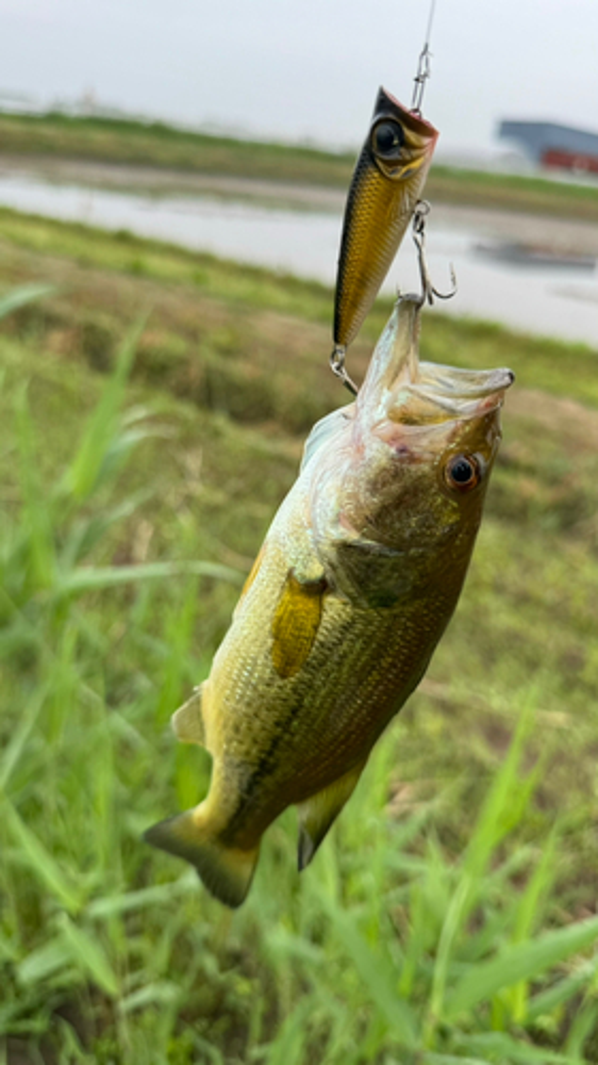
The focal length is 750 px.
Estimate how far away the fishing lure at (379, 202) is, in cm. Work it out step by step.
Edge pixels: (409, 109), (338, 345)
True span ≈ 5.8 cm
Span in pixels = √((409 − 338)² + (345 − 109)²) = 246 px
Distance from the camera = focal length × true span / span in pixels = 750 × 5.8 / 246 = 17.7 cm
